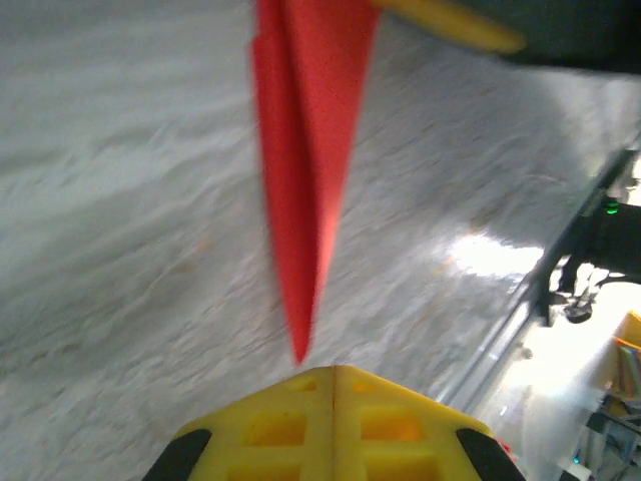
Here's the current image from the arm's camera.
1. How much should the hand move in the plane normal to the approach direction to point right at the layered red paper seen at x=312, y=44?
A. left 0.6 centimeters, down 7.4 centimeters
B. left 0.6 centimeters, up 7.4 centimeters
B
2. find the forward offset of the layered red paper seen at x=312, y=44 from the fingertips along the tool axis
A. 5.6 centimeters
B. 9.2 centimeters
A
